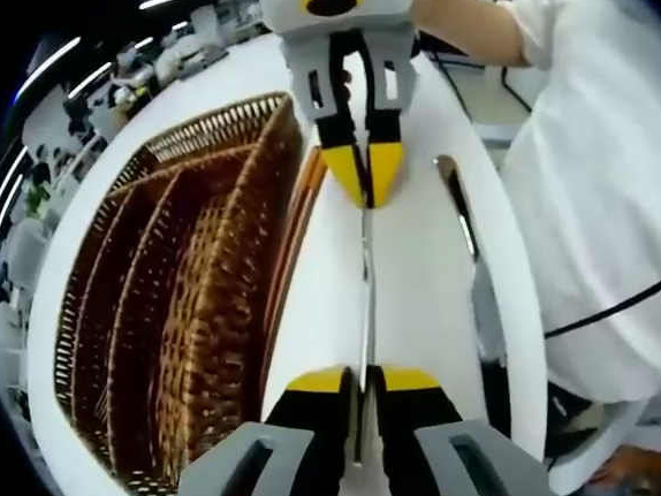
* **nearer of point column 536, row 330 and point column 184, row 427:** point column 184, row 427
* **nearer of point column 485, row 99 and point column 328, row 215:** point column 328, row 215
* **real distance point column 184, row 427 to point column 328, row 215 (centimetres):** 15.5
* **estimated depth of point column 339, row 334 (centimetres):** 12.8
* **distance from camera to point column 358, row 288 (centimetres):** 14.1
* **point column 489, row 313 distance to camera (centimetres):** 11.7
* **point column 489, row 313 ↔ point column 358, row 288 distance (centimetres):** 8.2
